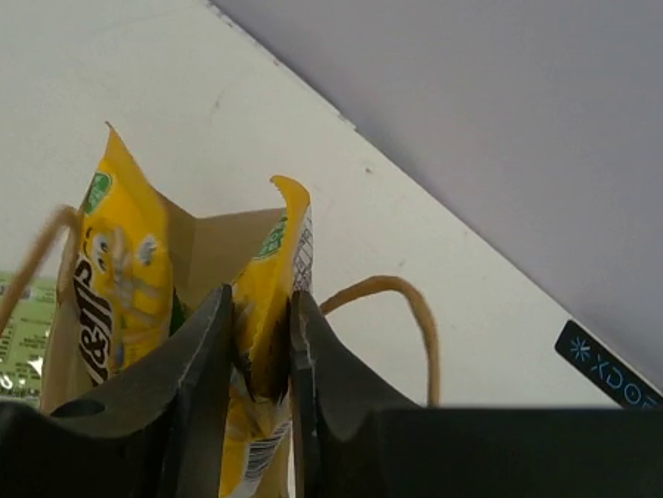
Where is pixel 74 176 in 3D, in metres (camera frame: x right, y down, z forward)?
(-0.185, -0.052, 0.402)

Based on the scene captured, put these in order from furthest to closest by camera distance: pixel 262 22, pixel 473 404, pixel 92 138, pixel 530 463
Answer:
pixel 262 22 → pixel 473 404 → pixel 92 138 → pixel 530 463

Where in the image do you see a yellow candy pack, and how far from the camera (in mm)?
(265, 299), 131 mm

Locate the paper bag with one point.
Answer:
(201,247)

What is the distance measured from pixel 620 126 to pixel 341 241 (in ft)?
0.669

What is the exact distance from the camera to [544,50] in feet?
1.167

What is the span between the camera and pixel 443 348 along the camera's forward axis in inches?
17.92

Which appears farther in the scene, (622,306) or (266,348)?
(622,306)

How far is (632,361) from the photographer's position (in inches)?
20.31

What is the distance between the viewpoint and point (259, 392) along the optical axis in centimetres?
13.3

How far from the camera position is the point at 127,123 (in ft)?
1.406

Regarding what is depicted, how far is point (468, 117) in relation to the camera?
0.428 meters

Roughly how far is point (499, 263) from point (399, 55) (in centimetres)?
19.3

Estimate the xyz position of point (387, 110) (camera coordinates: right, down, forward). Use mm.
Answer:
(45, -113, 474)

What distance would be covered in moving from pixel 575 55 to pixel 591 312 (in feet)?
0.788

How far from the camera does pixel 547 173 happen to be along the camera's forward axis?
42.2cm

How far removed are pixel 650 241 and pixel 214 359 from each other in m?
0.386

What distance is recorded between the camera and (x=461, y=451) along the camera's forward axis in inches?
1.30

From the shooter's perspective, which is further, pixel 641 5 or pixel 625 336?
pixel 625 336
